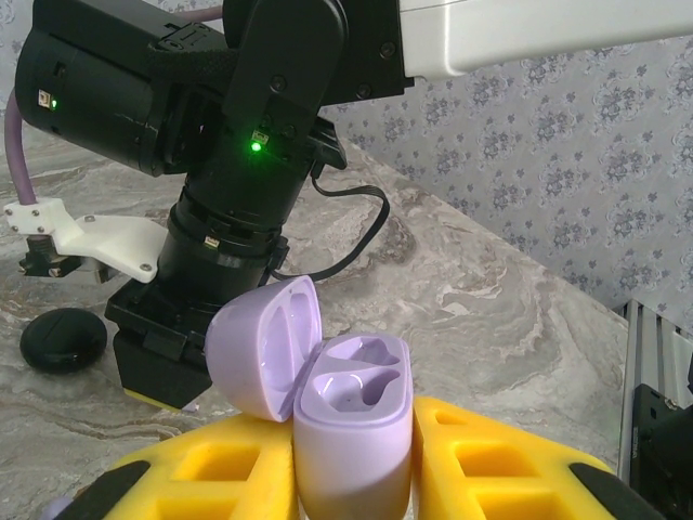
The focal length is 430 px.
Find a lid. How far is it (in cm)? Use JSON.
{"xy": [263, 336], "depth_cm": 6.8}
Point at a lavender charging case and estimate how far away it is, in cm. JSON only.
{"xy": [344, 387], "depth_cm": 8.0}
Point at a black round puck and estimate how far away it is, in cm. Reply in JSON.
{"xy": [63, 340], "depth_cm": 27.7}
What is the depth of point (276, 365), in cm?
7.8
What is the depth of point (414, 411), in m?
0.080
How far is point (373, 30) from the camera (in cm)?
15.5
